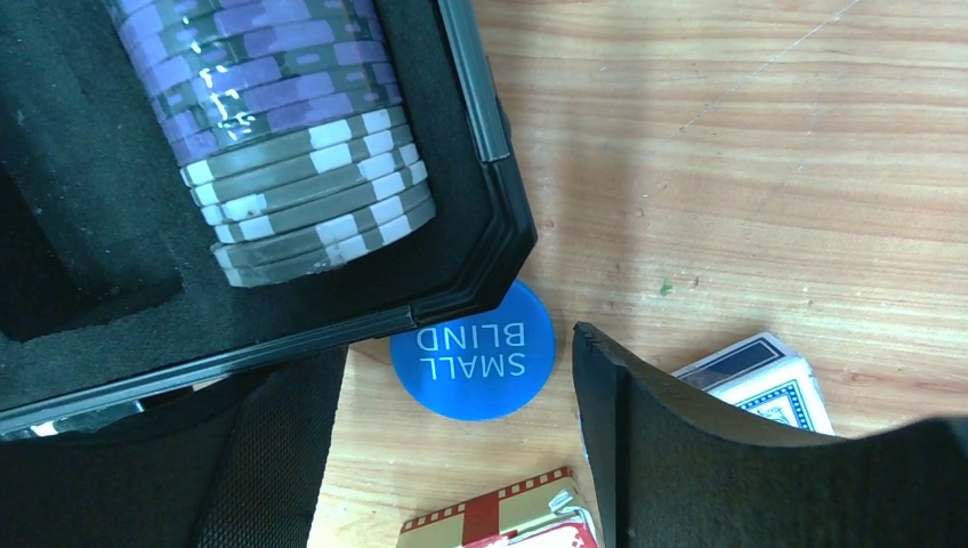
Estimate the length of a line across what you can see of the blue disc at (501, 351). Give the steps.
Physical size ≈ 4.9 cm
Edge pixels: (410, 393), (553, 329)
Apparent size = √((553 - 410)² + (393 - 329)²) = 157 px
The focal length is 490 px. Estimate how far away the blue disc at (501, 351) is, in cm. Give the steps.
Distance from the camera = focal length × physical size / apparent size = 490 × 4.9 / 157 = 15.3 cm
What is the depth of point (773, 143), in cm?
13.4
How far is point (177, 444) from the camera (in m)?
0.066
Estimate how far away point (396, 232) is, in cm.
7.8
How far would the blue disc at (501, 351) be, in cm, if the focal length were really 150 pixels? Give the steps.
Distance from the camera = focal length × physical size / apparent size = 150 × 4.9 / 157 = 4.7 cm
